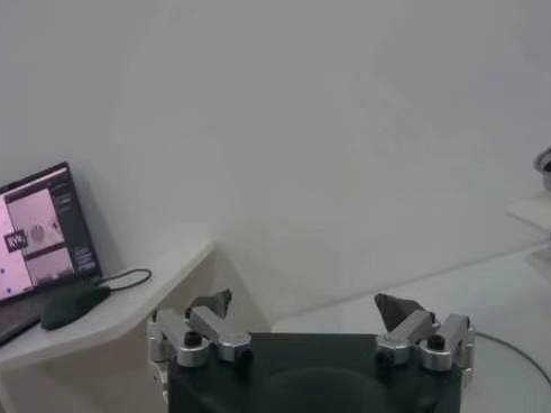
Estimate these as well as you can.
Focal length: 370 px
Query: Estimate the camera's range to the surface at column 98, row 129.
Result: 774 millimeters.
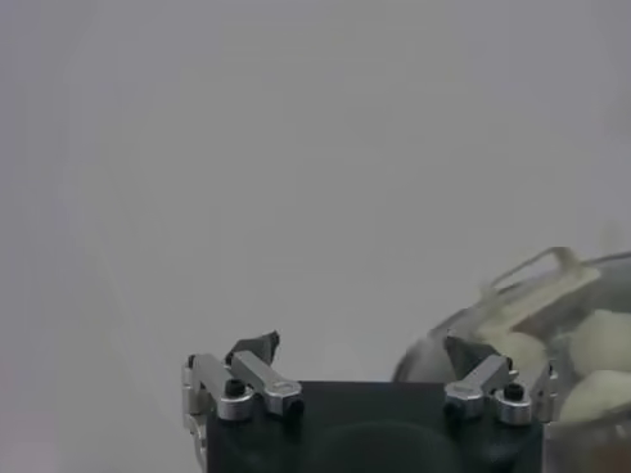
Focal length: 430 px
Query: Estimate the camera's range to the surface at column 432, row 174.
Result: 692 millimeters.
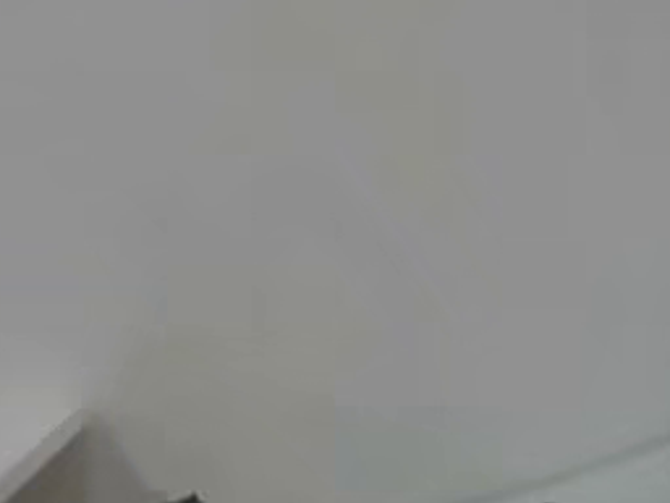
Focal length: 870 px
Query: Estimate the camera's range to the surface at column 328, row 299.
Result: 730 millimeters.
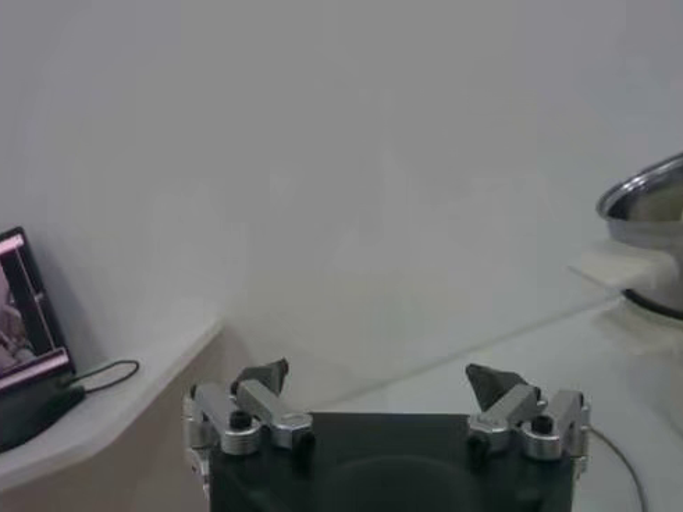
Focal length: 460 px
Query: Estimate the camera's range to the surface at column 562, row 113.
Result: 648 millimeters.
